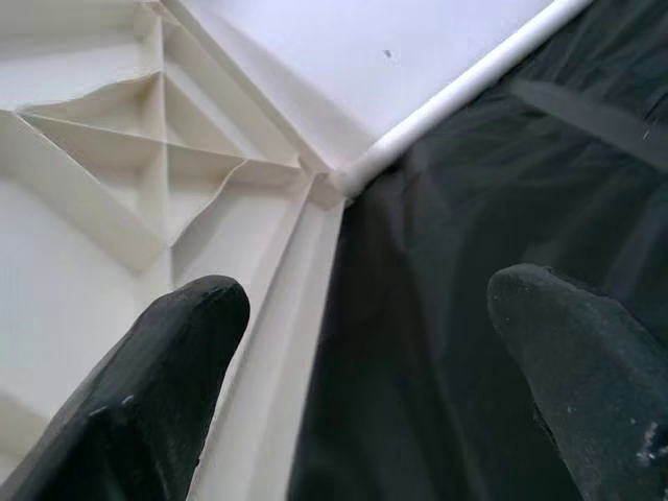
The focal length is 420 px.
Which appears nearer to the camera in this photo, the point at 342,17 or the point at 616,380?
the point at 616,380

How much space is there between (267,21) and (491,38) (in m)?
0.277

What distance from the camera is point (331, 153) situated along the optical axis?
1.963ft

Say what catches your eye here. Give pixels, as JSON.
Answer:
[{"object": "moulded plastic tabletop underside", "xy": [94, 210]}]

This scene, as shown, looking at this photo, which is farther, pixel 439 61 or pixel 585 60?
pixel 439 61

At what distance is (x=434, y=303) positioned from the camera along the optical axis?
247 millimetres

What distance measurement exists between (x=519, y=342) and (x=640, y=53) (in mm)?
318

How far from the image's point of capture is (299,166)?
483 mm

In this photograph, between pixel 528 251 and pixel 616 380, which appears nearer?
pixel 616 380

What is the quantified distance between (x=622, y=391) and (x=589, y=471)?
1.7 cm

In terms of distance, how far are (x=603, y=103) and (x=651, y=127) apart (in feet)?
0.210

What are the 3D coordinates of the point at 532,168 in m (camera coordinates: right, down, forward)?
(0.136, -0.051, 0.285)

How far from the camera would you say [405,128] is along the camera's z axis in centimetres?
55.8

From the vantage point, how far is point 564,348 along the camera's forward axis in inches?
2.90

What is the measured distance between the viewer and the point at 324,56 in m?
0.542

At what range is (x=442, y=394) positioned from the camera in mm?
191

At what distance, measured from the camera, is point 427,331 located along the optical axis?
0.759 feet

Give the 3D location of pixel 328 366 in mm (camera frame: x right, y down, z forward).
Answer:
(-3, 81, 273)
